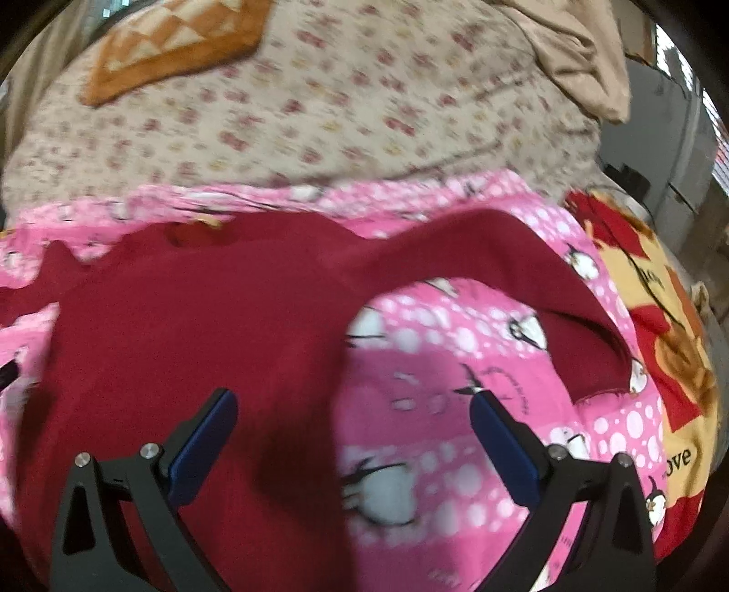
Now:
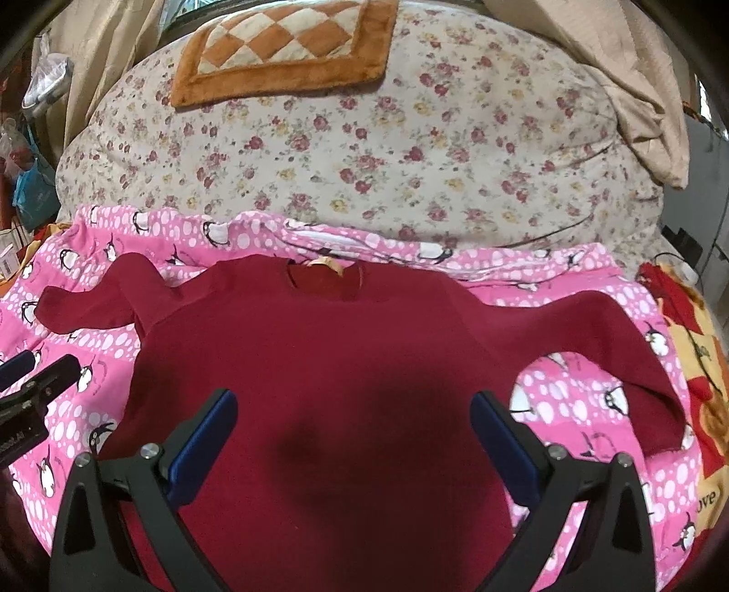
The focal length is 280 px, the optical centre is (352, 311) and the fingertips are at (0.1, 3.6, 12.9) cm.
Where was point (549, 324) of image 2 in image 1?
[426, 247]
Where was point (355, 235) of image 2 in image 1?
[230, 189]
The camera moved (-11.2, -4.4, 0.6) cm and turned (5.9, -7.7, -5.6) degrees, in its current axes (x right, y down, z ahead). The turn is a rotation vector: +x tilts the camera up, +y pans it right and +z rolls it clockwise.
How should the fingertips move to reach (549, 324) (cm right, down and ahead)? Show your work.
Same point in image 1: (426, 247)
Lens distortion: too large to triangulate
Depth by eye ≈ 25.5 cm
Right of the camera ≈ 22.0 cm
Down from the camera ≈ 1.5 cm
From the fingertips = (right, down, depth) - fingertips = (22.0, 1.5, 25.5) - (0.1, 3.6, 12.9) = (21.9, -2.1, 12.6) cm
Between the fingers? no
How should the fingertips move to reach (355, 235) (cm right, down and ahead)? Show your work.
Same point in image 1: (230, 189)
Lens distortion: too large to triangulate
Depth by eye ≈ 36.1 cm
Right of the camera ≈ 0.4 cm
Down from the camera ≈ -10.1 cm
From the fingertips = (right, down, depth) - fingertips = (0.4, -10.1, 36.1) - (0.1, 3.6, 12.9) = (0.3, -13.7, 23.2) cm
Between the fingers? no
